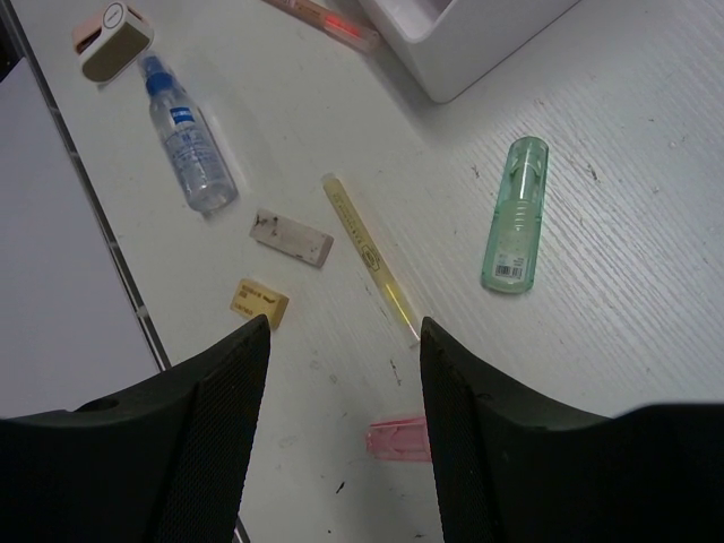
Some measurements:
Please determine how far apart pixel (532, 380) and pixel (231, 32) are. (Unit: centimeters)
31.8 centimetres
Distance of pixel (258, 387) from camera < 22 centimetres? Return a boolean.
true
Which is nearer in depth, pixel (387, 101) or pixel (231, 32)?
pixel (387, 101)
